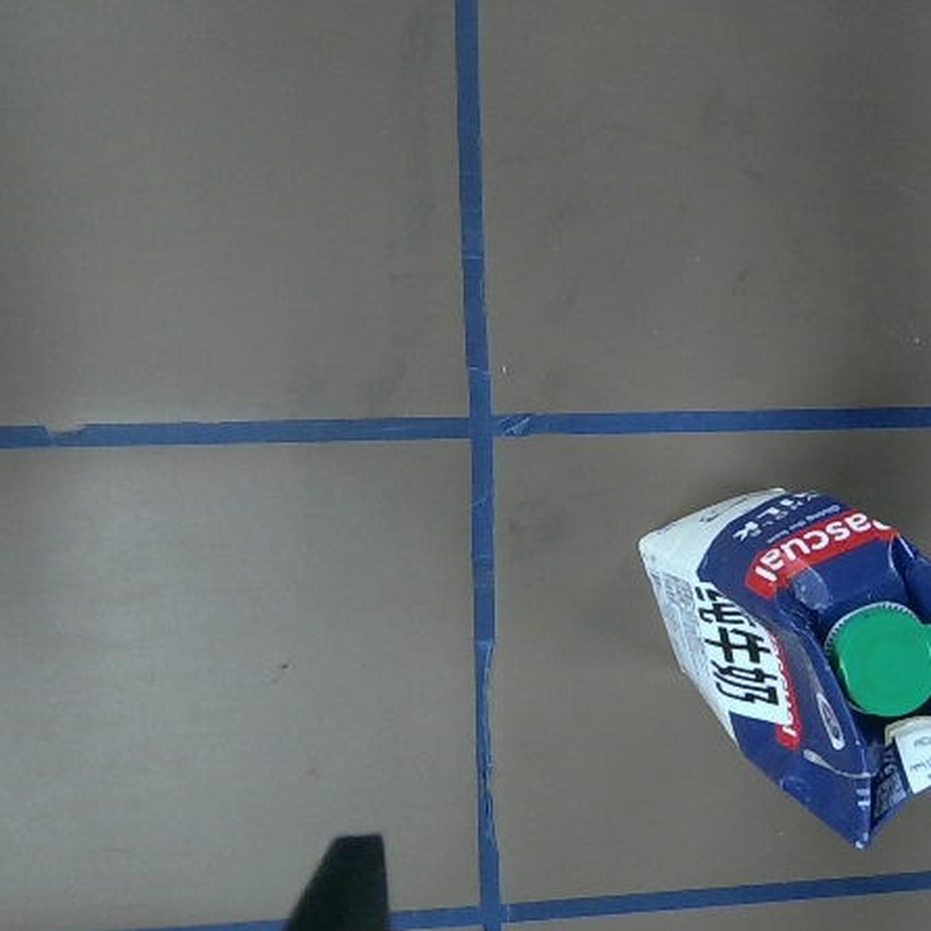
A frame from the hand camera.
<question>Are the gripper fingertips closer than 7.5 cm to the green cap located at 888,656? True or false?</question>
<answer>False.</answer>
